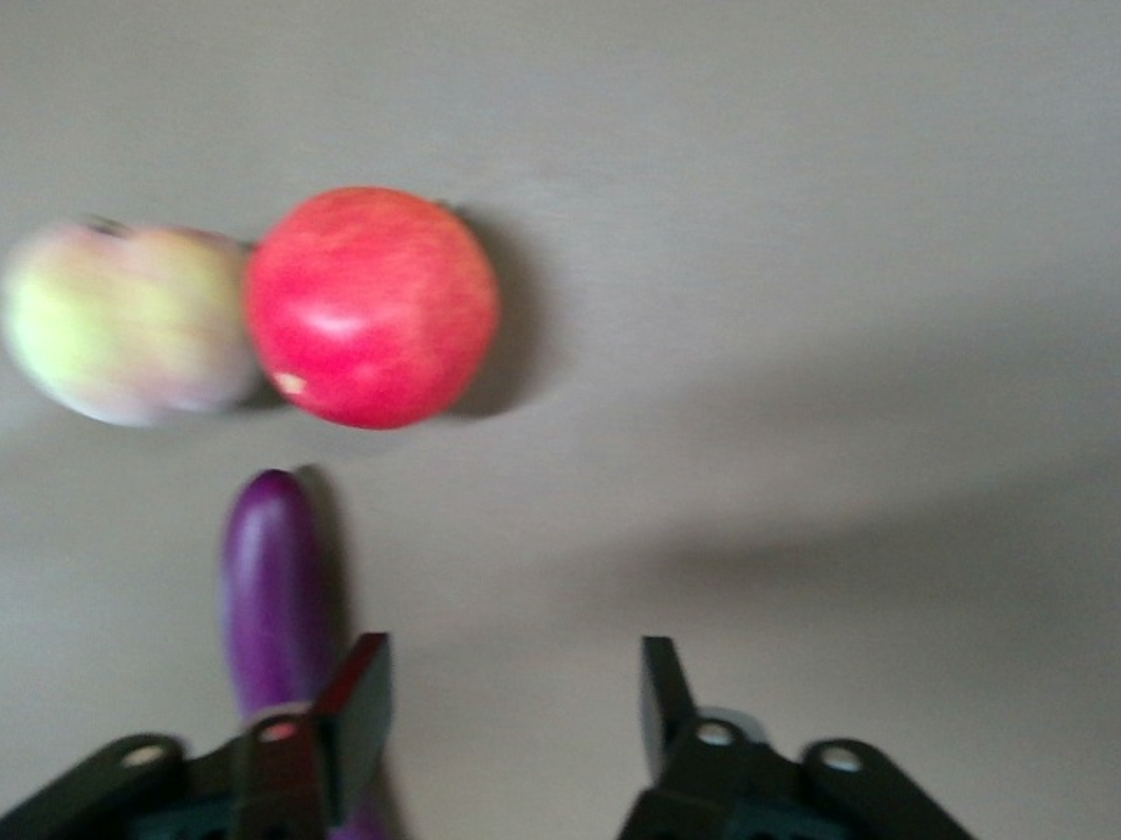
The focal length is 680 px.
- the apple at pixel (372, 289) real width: 76 millimeters.
